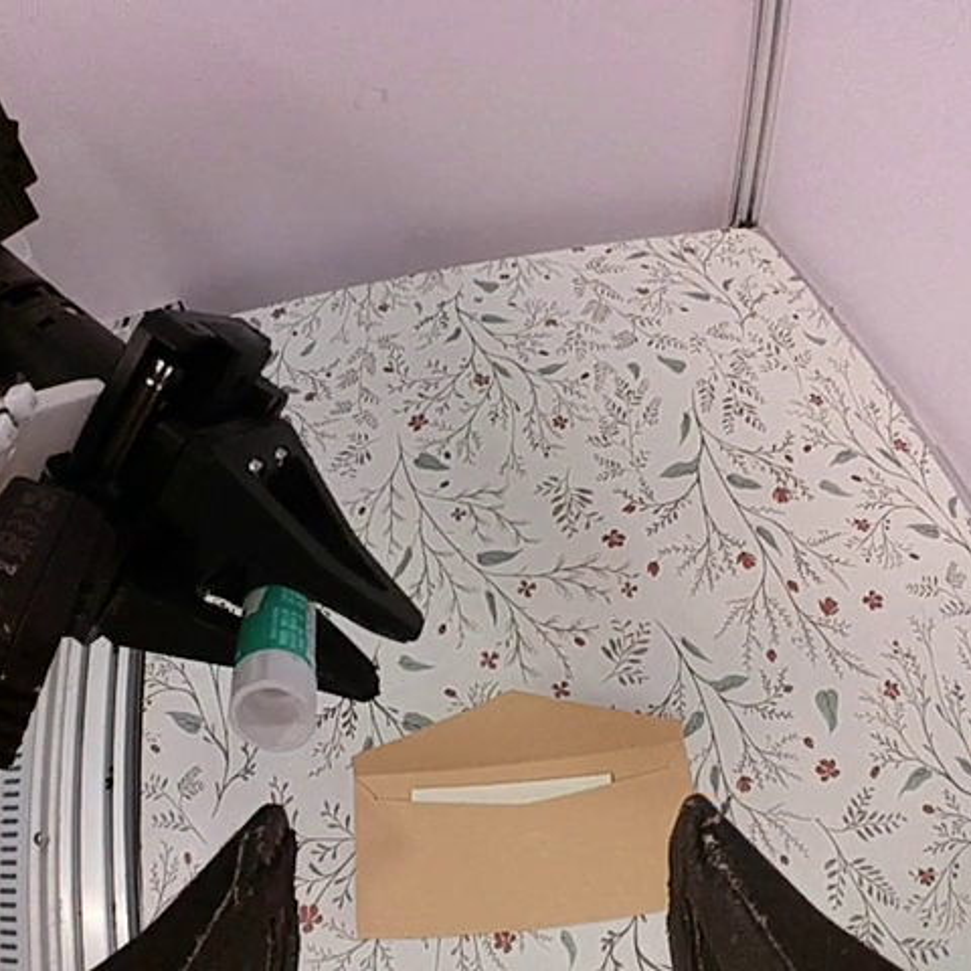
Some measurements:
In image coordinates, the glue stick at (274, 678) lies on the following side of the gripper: left.
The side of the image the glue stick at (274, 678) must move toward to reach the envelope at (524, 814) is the right.
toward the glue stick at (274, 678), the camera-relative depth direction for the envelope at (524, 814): closer
